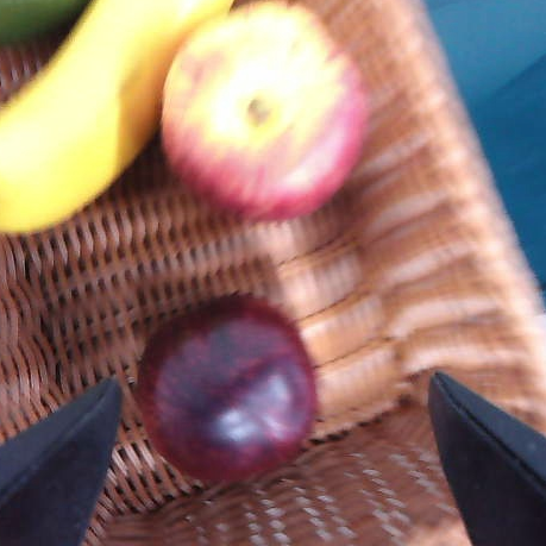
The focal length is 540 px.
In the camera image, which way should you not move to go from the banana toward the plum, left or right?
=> left
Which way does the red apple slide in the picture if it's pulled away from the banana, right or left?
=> right
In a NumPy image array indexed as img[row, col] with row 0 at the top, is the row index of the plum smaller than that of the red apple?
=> no
